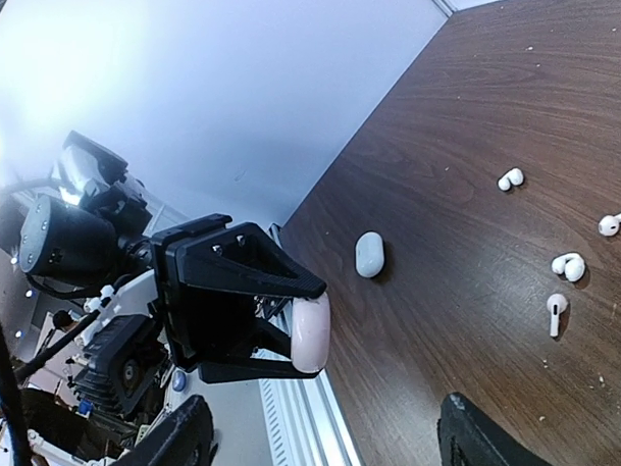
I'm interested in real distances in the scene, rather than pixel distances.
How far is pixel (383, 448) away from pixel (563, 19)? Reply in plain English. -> The straight-line distance between pixel (383, 448) and pixel (563, 19) is 23.7 inches.
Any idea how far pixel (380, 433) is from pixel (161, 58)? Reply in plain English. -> Taking depth into account, pixel (380, 433) and pixel (161, 58) are 30.8 inches apart.
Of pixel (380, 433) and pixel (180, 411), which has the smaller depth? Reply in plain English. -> Of pixel (180, 411) and pixel (380, 433), the one nearer the lens is pixel (180, 411).
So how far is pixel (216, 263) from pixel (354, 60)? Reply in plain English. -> The real-world distance between pixel (216, 263) and pixel (354, 60) is approximately 28.2 inches.
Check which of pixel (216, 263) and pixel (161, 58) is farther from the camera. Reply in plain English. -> Checking pixel (216, 263) against pixel (161, 58), the farther from the camera turns out to be pixel (161, 58).
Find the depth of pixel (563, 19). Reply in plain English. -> The camera sees pixel (563, 19) at a depth of 13.6 inches.
